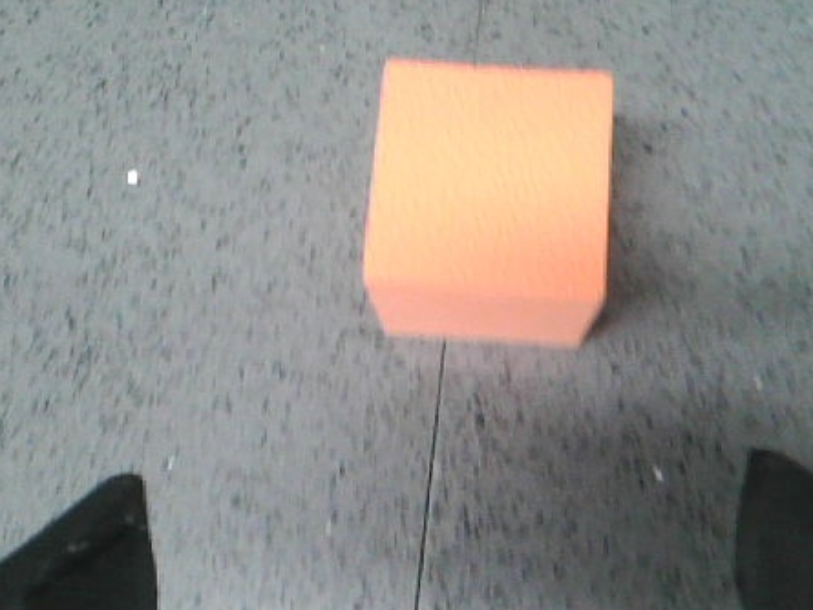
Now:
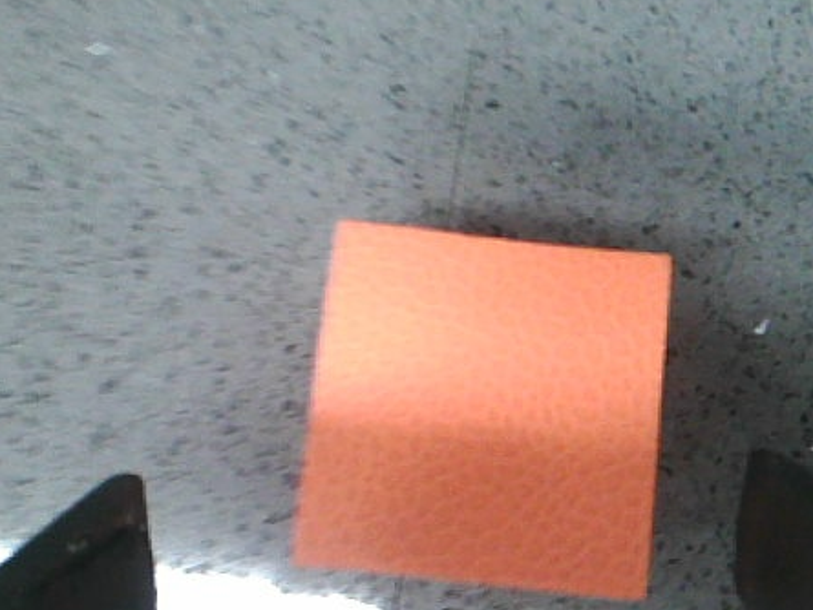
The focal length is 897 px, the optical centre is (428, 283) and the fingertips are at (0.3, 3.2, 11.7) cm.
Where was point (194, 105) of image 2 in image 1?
[278, 44]
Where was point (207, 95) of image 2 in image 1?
[287, 39]
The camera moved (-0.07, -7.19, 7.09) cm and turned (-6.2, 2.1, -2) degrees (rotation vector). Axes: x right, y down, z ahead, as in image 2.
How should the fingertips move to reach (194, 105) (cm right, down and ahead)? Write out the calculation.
Same point in image 1: (278, 44)
Lens distortion: small
Corrected for the turn = (278, 44) rotated by (6.2, -2.1, 2) degrees = (248, -72)
Shift in y = -72 - 105 = -177 px
Pixels from centre = -72 - 283 = -355 px
Depth = (focal length · move down - pixels from centre · move ahead) / shift = (897 · (-7.19) - (-355) · 7.09) / (-177) = (-6449.43 - (-2516.95)) / (-177) = -3932.48 / (-177) = 22.2 cm
Right of the camera = (x - centre x) · depth / focal length = (194 - 428) · 22.2 / 897 = -5.8 cm
Down from the camera = (y - centre y) · depth / focal length = (105 - 283) · 22.2 / 897 = -4.4 cm
From the fingertips = (right, down, depth) - fingertips = (-5.8, -4.4, 22.2) - (0.3, 3.2, 11.7) = (-6.1, -7.6, 10.5) cm
Between the fingers? no
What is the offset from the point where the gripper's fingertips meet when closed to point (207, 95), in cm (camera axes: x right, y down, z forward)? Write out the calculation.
Same point in image 1: (287, 39)
Lens distortion: small
Corrected for the turn = (287, 39) rotated by (6.2, -2.1, 2) degrees = (258, -76)
Shift in y = -76 - 95 = -171 px
Pixels from centre = -76 - 283 = -359 px
Depth = (focal length · move down - pixels from centre · move ahead) / shift = (897 · (-7.19) - (-359) · 7.09) / (-171) = (-6449.43 - (-2545.31)) / (-171) = -3904.12 / (-171) = 22.8 cm
Right of the camera = (x - centre x) · depth / focal length = (207 - 428) · 22.8 / 897 = -5.6 cm
Down from the camera = (y - centre y) · depth / focal length = (95 - 283) · 22.8 / 897 = -4.8 cm
From the fingertips = (right, down, depth) - fingertips = (-5.6, -4.8, 22.8) - (0.3, 3.2, 11.7) = (-5.9, -8.0, 11.1) cm
Between the fingers? no
